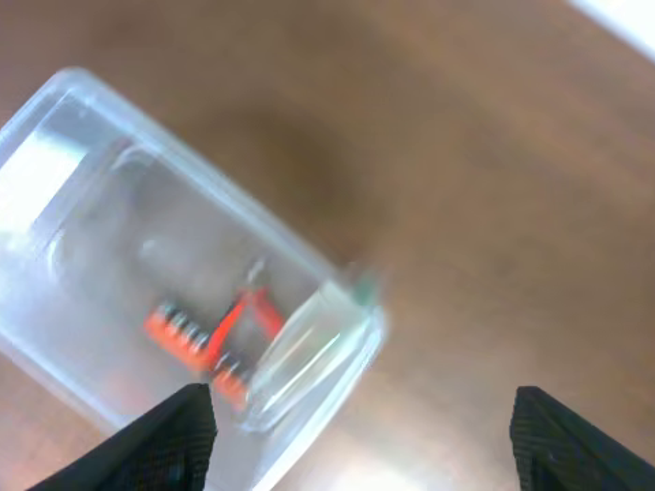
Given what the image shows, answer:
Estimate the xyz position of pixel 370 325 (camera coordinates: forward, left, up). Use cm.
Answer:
(41.8, -4.1, -7.6)

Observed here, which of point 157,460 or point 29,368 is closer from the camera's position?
point 157,460

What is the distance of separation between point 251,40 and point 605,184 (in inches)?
14.65

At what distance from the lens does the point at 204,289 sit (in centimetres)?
43.0

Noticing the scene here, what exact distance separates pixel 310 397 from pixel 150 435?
0.367 meters

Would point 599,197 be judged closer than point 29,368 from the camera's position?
Yes

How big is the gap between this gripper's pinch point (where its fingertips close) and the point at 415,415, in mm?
351

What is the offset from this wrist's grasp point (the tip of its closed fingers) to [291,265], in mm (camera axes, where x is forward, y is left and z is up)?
(331, 40, 16)

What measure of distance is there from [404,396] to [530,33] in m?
0.373

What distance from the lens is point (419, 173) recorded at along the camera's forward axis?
421 mm

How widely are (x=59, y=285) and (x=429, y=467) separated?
15.46 inches

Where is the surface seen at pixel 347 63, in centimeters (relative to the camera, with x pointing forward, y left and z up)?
(43.0, -2.0, 17.8)

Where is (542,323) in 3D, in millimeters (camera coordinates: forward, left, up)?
(408, -205, -75)

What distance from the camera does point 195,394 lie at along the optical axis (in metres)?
0.089

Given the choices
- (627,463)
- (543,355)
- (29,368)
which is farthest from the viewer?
(29,368)

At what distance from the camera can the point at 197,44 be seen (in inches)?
17.38

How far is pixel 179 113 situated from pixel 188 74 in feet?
0.132

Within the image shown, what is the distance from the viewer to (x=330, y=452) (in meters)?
0.417

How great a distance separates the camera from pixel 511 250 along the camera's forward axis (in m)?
0.412

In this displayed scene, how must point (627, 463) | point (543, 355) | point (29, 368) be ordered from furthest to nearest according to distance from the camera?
point (29, 368) > point (543, 355) > point (627, 463)

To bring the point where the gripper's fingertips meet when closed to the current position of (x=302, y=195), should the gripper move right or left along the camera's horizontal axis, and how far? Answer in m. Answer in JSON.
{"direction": "left", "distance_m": 0.030}

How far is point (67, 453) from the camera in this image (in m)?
0.435

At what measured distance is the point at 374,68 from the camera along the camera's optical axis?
16.86 inches

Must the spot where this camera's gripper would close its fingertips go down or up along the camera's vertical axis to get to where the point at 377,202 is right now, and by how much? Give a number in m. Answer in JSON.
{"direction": "up", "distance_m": 0.076}

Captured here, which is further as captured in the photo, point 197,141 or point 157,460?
point 197,141

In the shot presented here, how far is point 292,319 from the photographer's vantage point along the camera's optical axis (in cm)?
42.3

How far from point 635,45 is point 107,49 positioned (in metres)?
0.520
